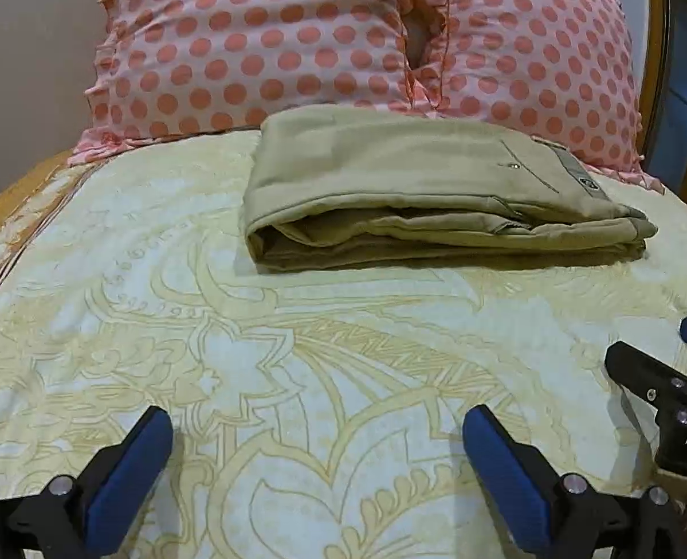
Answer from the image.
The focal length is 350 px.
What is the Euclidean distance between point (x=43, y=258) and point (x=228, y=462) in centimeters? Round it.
21 cm
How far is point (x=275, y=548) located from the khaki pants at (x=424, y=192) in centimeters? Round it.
17 cm
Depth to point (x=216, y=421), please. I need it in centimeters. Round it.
11 cm
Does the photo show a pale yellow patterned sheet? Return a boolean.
True
